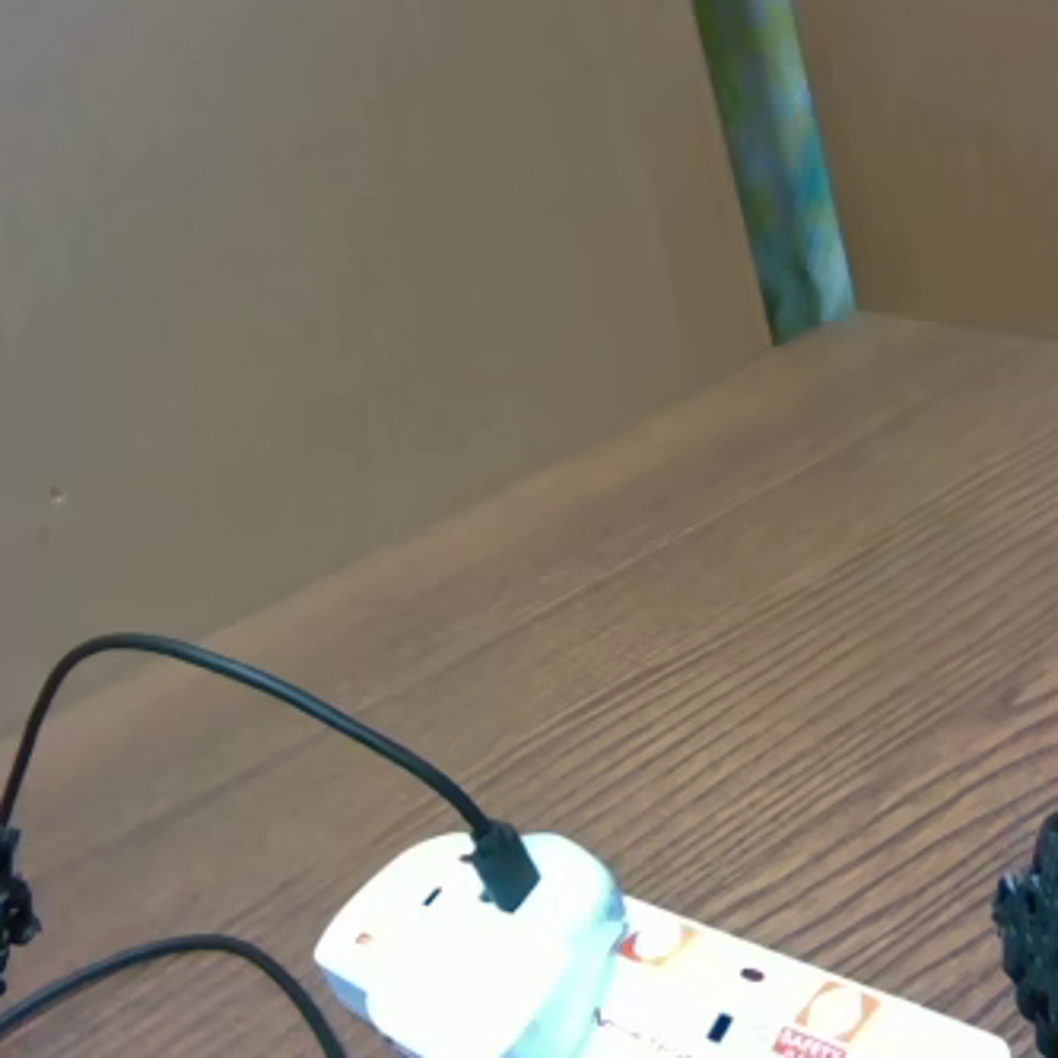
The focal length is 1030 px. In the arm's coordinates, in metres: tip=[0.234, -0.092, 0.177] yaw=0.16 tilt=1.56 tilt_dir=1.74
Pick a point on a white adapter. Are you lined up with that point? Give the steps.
White adapter: at (471, 980)
Spot straight below the gripper: below the picture
Error right in the picture ≈ -0.066 m
Error up in the picture ≈ 0.113 m
Picture right, in the arm's axes = (cos(yaw), sin(yaw)) = (cos(0.16), sin(0.16)) = (0.987, 0.159)
Picture up, in the arm's axes = (-sin(yaw), cos(yaw)) = (-0.159, 0.987)
Move = error right * picture right + error up * picture up = -0.066 * (0.987, 0.159) + 0.113 * (-0.159, 0.987) = (-0.083, 0.101) m
New position = tip + move = (0.234, -0.092) + (-0.083, 0.101) = (0.151, 0.009) m
Length of the move = sqrt((-0.083)^2 + 0.101^2) = 0.131 m
Lined up (within 0.02 m)? 0.131 >= 0.02, so no
